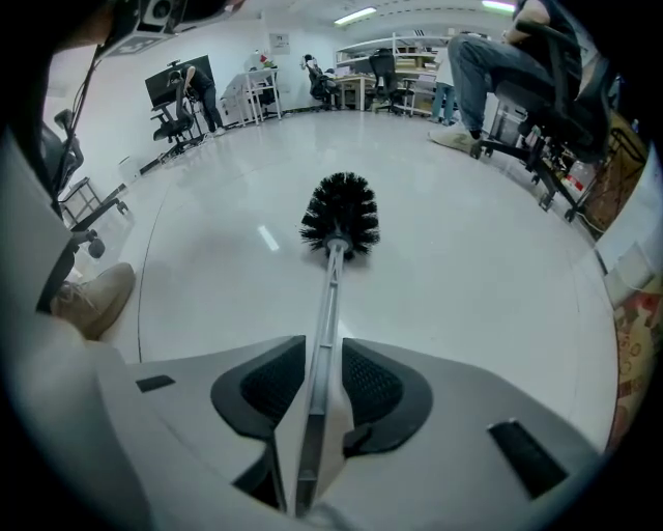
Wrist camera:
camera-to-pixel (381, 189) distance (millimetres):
271
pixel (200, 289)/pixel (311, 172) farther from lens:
pixel (311, 172)
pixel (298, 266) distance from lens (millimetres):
171
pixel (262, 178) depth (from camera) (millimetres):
338
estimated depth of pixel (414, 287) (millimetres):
149
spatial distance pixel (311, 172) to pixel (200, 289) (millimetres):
316
